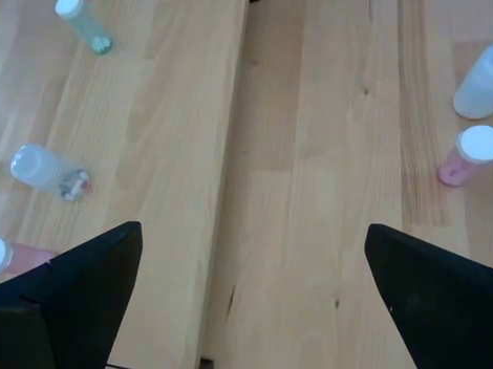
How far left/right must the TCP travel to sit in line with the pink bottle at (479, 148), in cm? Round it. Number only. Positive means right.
16
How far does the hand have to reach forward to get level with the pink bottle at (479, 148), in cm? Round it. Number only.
13
